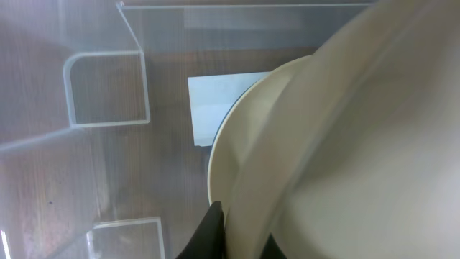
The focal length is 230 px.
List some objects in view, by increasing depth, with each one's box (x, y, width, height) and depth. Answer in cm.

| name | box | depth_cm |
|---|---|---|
| clear plastic container | [0, 0, 371, 259] | 23.7 |
| white paper | [188, 72, 81, 74] | 24.5 |

